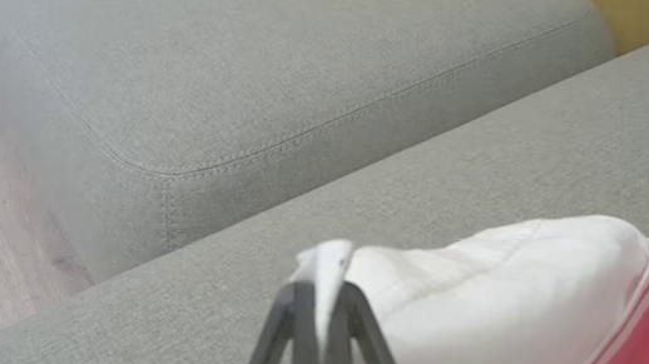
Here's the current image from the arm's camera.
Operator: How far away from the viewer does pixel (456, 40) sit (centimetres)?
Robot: 57.7 centimetres
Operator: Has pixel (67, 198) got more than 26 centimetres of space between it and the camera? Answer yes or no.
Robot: Yes
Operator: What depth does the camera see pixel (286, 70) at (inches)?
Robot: 20.8 inches
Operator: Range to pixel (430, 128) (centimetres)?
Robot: 54.1 centimetres
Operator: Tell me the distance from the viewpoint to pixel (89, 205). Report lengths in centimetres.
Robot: 53.5 centimetres
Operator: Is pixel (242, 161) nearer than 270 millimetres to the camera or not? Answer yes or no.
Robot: No
